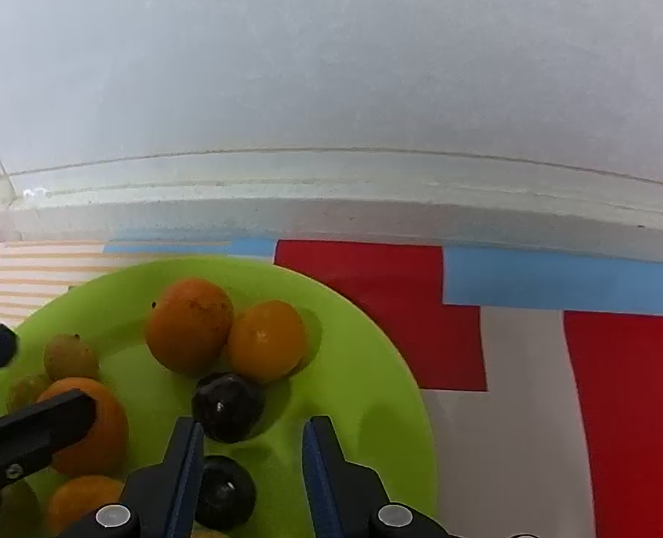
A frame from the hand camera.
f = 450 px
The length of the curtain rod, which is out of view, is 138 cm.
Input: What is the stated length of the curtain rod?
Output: 138 cm
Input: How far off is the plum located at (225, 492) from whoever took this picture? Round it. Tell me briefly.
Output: 13 cm from the camera.
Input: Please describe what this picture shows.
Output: The picture shows black gripper fingers above a lime-green plate holding orange, dark and greenish round items, set on a surface with red, blue, white and striped areas beside a pale wall.
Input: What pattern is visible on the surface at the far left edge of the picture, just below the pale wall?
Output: The surface bears orange and white stripes.
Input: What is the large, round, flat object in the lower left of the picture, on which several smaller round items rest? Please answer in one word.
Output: Plate
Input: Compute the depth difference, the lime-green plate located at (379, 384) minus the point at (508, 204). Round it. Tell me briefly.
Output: Something like -4 cm.
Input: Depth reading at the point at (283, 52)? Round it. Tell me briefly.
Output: 19 cm or so.
